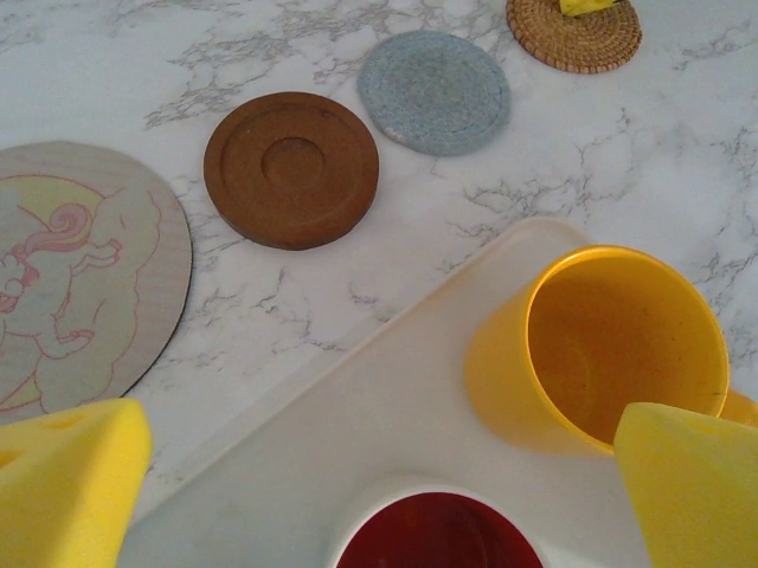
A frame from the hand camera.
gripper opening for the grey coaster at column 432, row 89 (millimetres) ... 107
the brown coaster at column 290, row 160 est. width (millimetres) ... 107
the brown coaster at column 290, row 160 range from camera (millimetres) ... 295
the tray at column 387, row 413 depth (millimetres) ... 251
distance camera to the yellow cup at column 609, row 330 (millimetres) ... 233
